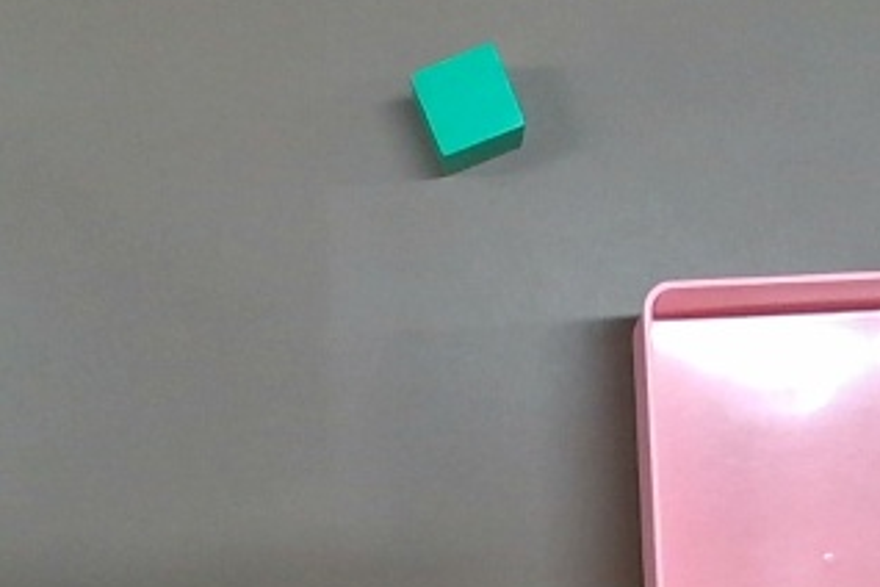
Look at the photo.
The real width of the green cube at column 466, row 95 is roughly 5.0 centimetres.
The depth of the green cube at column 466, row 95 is 58.5 centimetres.
